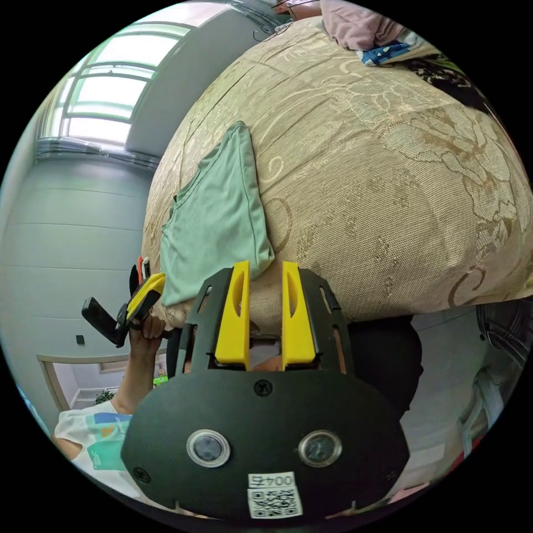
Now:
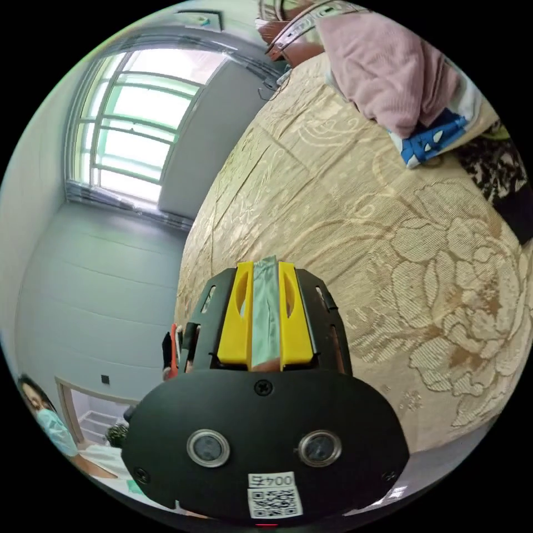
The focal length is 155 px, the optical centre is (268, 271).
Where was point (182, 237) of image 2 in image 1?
[149, 177]
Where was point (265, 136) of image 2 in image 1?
[251, 63]
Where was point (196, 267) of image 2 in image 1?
[164, 189]
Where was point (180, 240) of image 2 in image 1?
[147, 179]
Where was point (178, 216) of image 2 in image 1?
[146, 155]
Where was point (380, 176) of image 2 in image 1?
[344, 69]
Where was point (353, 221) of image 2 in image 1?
[320, 88]
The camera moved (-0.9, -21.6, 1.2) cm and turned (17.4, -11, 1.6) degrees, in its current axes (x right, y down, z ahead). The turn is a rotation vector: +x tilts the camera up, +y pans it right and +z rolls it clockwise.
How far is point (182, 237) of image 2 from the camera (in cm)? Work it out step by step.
Same point in image 1: (149, 177)
Lens distortion: too large to triangulate
Estimated depth: about 267.3 cm
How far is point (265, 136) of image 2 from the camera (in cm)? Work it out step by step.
Same point in image 1: (251, 63)
Lens distortion: too large to triangulate
Estimated depth: about 62.4 cm
